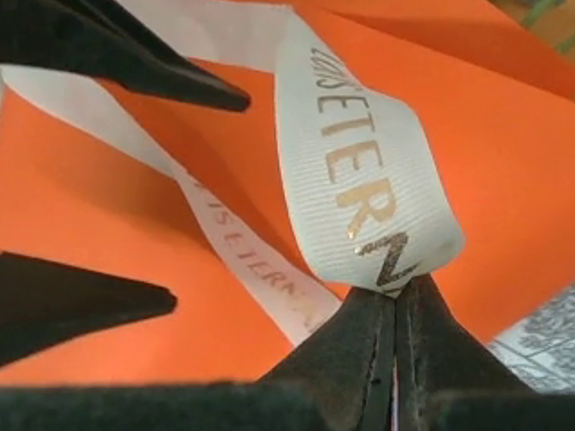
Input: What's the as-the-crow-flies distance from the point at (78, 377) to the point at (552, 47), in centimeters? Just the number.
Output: 25.5
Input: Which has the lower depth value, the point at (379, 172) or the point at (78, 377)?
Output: point at (379, 172)
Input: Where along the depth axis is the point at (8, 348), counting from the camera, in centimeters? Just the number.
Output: 24.3
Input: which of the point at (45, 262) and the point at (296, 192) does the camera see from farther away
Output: point at (45, 262)
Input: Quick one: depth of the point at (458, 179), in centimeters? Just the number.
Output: 26.0
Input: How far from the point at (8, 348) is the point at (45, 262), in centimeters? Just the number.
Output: 4.7
